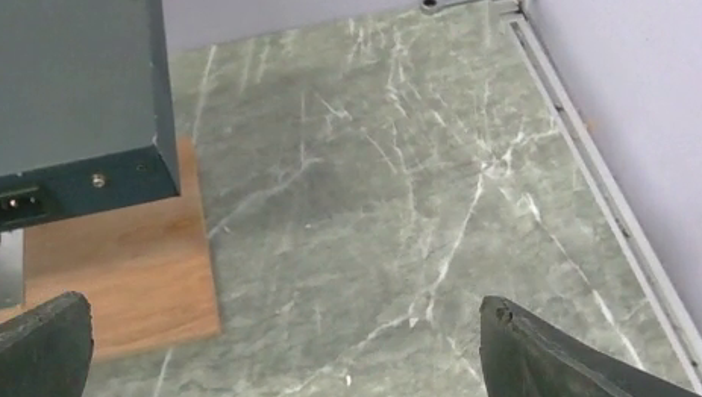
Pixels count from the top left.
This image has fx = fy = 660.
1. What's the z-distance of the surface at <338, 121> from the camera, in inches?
About 27.2 inches.
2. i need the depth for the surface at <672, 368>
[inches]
About 20.9 inches.
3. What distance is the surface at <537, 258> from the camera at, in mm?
About 590 millimetres.
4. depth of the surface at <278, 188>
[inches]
About 25.3 inches.
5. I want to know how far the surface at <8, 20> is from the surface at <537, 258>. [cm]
About 45.3 centimetres.
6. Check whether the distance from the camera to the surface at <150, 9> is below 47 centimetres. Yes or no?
Yes.
